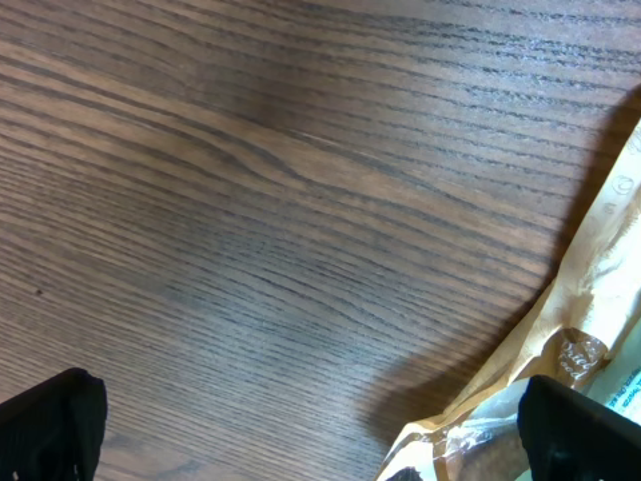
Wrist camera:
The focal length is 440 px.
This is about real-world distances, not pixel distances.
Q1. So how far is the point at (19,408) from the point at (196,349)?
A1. 0.114 m

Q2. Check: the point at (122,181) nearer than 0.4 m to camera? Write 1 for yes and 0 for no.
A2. 1

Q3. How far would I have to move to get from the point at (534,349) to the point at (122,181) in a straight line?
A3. 0.162 m

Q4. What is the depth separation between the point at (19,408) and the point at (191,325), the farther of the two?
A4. 0.109 m

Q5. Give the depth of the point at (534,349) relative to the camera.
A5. 0.153 m

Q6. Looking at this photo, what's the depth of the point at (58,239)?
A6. 0.172 m

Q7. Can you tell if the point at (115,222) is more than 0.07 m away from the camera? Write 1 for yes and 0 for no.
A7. 1

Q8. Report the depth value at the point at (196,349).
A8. 0.184 m

